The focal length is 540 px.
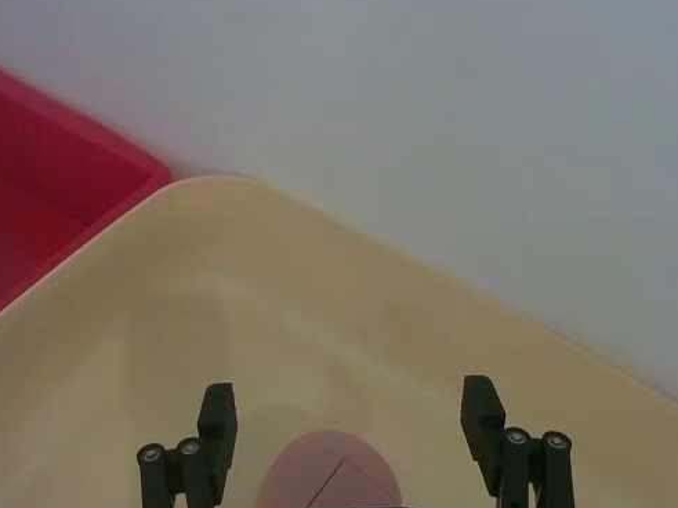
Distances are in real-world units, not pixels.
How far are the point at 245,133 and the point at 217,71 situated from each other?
33 millimetres

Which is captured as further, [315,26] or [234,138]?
[234,138]

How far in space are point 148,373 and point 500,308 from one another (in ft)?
0.60

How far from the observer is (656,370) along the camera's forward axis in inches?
10.84

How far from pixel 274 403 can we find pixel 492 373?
0.398 ft

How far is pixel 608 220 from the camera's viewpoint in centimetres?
24.2

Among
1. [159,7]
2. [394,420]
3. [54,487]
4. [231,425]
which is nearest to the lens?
[231,425]

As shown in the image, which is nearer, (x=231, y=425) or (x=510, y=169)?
(x=231, y=425)

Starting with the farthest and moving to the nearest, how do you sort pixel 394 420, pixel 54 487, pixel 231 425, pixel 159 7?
pixel 394 420 > pixel 159 7 > pixel 54 487 > pixel 231 425

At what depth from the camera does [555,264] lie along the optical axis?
10.35 inches

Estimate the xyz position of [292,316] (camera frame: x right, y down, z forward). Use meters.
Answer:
(-0.027, 0.037, 0.314)

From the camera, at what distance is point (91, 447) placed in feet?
0.79

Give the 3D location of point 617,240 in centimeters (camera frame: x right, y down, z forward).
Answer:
(12.5, -0.6, 24.6)

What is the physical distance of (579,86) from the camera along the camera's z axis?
21.6cm

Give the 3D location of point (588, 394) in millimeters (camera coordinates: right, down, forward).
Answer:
(132, 74, 286)

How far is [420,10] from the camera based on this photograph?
221 mm

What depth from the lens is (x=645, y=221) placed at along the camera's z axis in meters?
0.24

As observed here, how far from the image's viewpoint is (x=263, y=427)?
27.2 centimetres

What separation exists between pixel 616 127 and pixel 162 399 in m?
0.24

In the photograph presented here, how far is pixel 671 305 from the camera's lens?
0.834 feet

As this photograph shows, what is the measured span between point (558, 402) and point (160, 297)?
22.5 centimetres

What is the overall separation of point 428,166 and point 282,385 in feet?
0.45

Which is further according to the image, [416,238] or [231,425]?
[416,238]
